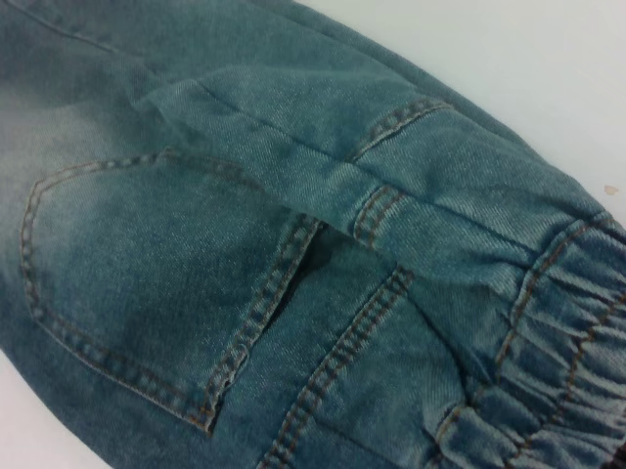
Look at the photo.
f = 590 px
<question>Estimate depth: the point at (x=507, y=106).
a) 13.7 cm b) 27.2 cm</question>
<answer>b</answer>
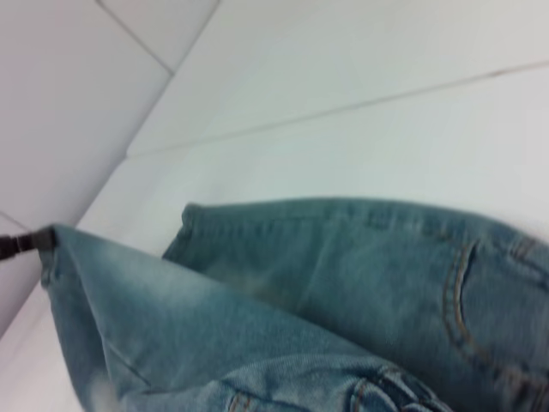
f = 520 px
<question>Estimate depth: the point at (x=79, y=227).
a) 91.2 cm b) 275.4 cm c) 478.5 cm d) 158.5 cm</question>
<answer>a</answer>
